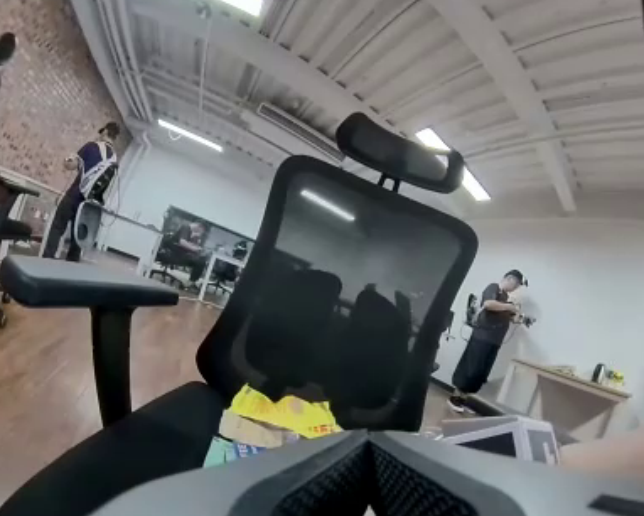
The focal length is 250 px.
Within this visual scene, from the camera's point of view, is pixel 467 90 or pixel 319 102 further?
pixel 319 102

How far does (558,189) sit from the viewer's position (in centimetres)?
224.1

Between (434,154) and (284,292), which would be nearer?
(284,292)

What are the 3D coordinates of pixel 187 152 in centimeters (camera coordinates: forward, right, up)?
(445.9, -243.7, 195.1)

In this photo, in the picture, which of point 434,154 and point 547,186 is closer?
point 434,154

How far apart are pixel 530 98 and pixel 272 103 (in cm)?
327.9

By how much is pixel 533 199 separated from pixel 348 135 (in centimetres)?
366.0

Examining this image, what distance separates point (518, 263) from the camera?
2.869 metres

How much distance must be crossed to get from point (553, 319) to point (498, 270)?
103.9 centimetres

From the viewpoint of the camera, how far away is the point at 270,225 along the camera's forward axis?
1.810 ft

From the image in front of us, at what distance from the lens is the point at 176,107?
3802 mm

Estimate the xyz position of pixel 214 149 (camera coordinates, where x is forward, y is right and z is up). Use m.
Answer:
(4.503, -1.937, 1.982)

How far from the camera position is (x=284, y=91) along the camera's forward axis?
129.78 inches

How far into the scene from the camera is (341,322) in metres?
0.500

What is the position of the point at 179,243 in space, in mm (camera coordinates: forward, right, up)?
(4134, -2370, 292)

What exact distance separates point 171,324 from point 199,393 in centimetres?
202.2

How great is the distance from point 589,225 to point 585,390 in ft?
7.159

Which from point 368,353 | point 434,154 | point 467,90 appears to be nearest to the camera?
point 368,353

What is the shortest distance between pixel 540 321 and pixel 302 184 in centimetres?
331.3

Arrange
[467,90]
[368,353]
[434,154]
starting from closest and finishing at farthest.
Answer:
[368,353] → [434,154] → [467,90]

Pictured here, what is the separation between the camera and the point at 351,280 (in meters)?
0.538

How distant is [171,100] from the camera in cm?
363.6

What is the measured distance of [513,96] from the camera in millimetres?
1636
